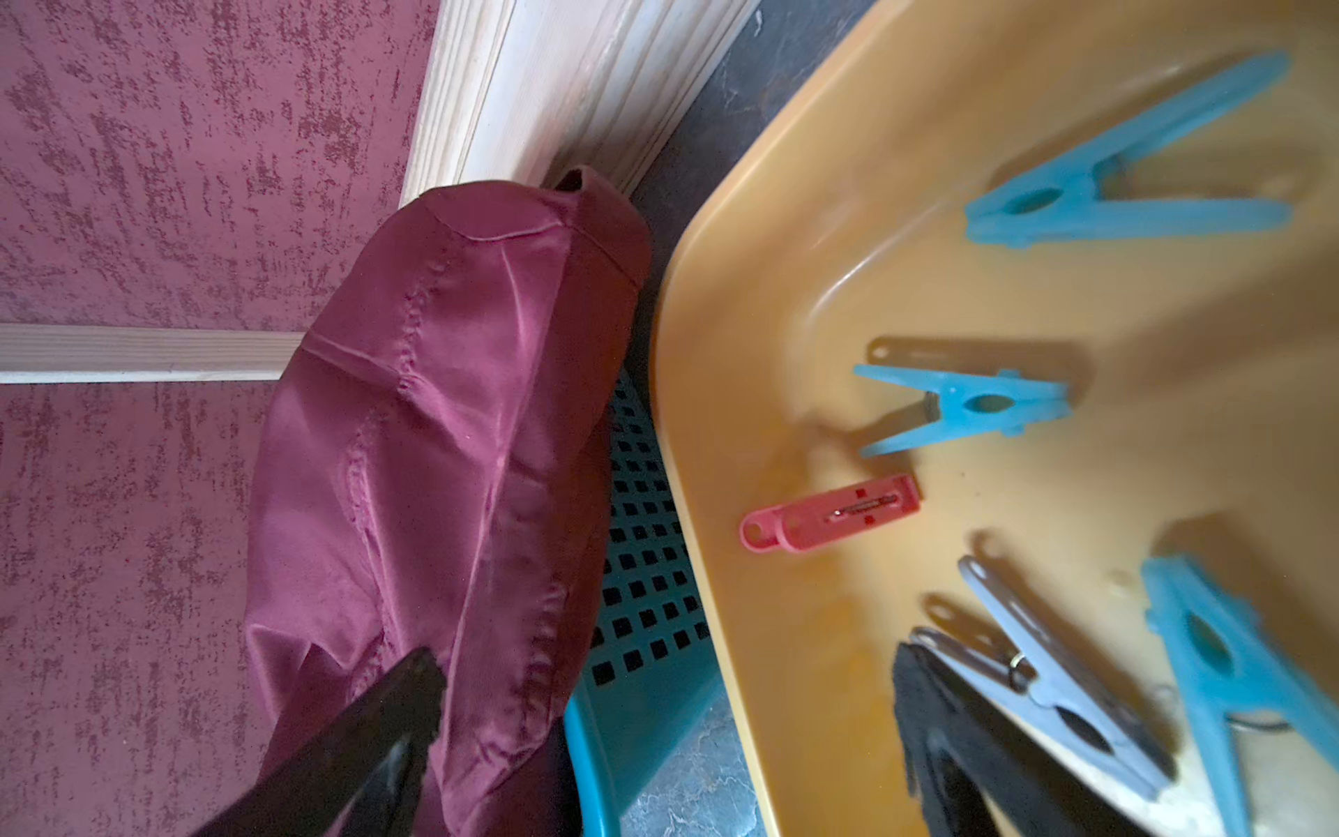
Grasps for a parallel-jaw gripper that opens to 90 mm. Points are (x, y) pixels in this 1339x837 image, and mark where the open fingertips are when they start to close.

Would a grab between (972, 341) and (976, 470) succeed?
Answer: Yes

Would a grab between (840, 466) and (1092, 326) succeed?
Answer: No

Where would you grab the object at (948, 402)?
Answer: [[953, 293], [981, 513]]

